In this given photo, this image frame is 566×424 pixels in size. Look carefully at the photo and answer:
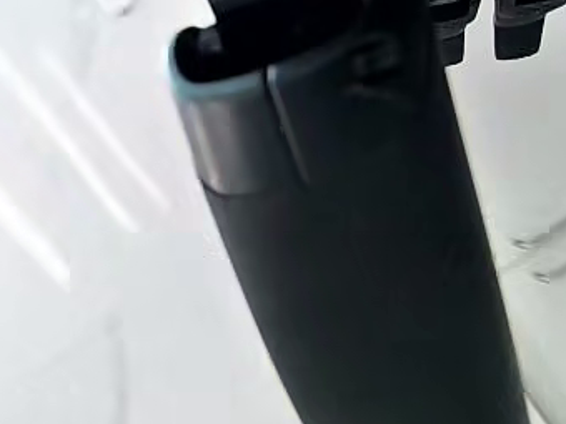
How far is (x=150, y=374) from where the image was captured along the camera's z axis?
0.849 metres

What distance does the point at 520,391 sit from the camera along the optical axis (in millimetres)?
70

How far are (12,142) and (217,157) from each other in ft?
2.635

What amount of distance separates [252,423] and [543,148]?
27.02 inches

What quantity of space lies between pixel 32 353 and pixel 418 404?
90.4 cm

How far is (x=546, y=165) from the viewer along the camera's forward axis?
33.50 inches

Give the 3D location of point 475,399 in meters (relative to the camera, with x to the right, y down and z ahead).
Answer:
(0.025, 0.024, 0.065)

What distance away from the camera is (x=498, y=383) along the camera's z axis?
0.065m

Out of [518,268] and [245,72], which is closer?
[245,72]

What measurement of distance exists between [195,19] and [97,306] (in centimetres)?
47.3

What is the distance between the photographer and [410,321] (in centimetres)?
6.1

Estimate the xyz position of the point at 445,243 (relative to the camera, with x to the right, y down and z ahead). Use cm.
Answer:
(1.8, 0.4, 5.6)

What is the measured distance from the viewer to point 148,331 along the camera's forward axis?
83.1 cm

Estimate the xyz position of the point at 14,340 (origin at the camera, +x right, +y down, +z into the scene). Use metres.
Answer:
(-0.438, 0.209, 0.828)

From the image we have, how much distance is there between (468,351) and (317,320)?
0.019 metres

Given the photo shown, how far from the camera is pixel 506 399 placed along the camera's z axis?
0.218ft

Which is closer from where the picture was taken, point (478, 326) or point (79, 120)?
point (478, 326)

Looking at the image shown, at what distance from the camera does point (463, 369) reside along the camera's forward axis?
6.3 centimetres

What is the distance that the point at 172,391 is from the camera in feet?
2.811

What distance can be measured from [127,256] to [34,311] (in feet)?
0.590

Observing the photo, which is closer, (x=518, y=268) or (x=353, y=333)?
(x=353, y=333)
